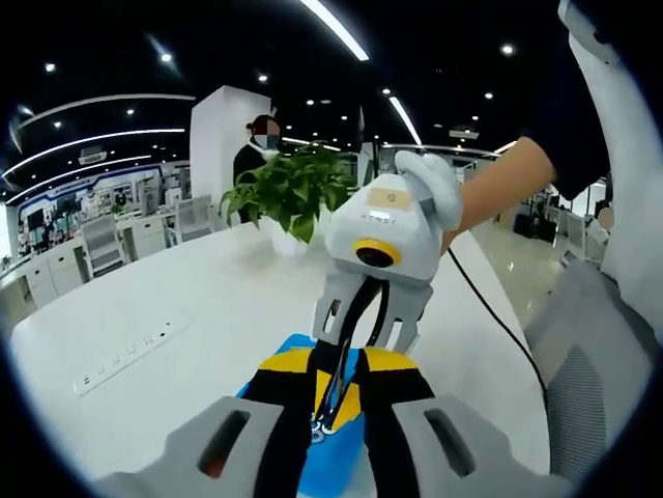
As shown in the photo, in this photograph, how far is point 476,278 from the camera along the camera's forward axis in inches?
18.85

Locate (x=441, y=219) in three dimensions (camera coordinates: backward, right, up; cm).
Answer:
(-11.9, 6.3, 1.8)

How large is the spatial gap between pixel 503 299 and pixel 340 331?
434mm

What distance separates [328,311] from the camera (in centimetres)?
16.3

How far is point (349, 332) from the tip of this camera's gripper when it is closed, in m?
0.043

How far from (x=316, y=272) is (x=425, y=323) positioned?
30.0 cm

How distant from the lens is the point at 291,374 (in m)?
0.079

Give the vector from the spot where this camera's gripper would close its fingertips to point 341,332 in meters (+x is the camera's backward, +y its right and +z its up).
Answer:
(-0.038, 0.001, -0.003)

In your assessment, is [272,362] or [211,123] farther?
[211,123]

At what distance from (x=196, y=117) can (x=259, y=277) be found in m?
3.836

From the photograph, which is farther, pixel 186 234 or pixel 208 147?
pixel 208 147

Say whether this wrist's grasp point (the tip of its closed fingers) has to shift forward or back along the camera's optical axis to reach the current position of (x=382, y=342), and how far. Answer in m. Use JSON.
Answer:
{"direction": "forward", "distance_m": 0.029}

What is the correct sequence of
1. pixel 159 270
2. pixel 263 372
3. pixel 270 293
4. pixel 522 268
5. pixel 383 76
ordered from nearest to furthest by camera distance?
pixel 263 372 → pixel 270 293 → pixel 159 270 → pixel 522 268 → pixel 383 76

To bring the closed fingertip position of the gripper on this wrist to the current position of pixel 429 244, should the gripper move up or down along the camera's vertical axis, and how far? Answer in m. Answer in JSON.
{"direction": "up", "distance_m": 0.061}

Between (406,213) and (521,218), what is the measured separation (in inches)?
229.45

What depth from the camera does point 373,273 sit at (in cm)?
15.5

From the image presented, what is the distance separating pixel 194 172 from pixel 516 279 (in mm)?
5180

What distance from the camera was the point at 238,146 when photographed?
2.818m

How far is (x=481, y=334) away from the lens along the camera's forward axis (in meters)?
0.287

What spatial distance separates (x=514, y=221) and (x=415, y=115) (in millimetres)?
3494

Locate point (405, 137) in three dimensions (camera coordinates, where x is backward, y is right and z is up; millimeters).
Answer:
(-5090, 1861, 2990)

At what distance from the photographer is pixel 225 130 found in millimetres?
2544

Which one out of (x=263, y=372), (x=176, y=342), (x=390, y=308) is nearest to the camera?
(x=263, y=372)

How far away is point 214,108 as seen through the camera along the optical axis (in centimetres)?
243.0

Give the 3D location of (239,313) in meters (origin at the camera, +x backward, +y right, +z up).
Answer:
(-0.369, -0.180, -0.120)

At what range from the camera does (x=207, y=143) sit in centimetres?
266.0

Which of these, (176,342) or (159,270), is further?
(159,270)
